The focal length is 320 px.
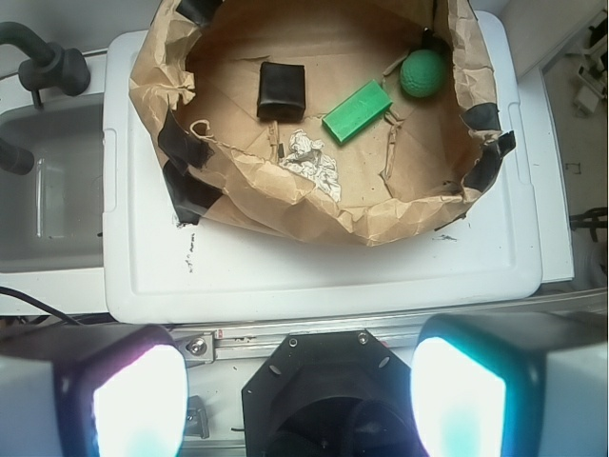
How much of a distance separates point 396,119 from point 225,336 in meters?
0.262

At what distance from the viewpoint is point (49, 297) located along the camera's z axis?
0.297m

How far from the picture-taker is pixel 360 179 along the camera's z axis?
0.978 ft

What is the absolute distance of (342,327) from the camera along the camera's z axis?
0.287 metres

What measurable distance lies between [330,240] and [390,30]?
242 millimetres

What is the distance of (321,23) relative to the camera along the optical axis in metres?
0.302

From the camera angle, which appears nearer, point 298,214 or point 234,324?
point 298,214

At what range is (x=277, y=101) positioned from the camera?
0.274 metres

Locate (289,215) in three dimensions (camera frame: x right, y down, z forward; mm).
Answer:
(0, -11, 194)

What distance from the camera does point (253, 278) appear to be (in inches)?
11.50

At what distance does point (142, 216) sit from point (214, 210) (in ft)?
0.336

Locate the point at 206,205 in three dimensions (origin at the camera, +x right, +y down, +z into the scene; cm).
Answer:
(-6.3, -2.1, 23.9)

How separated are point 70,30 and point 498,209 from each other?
1.548 feet

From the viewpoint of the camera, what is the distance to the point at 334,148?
11.85 inches

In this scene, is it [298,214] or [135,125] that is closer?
[298,214]

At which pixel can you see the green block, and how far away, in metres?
[356,112], 0.290 metres

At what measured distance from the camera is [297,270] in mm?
292
